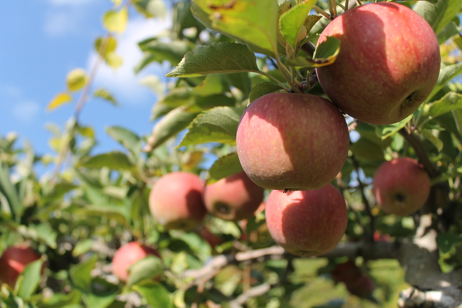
If you measured from the camera, would the blurred apple at [233, 197] or the ripe red apple at [292, 141] be closer?
=> That's the ripe red apple.
What's the minimum gripper opening that fits around the blurred apple at [233, 197]? (in inches)
=> 2.9 inches
Is the ripe red apple at [292, 141]'s width under 1.4 inches?
=> No
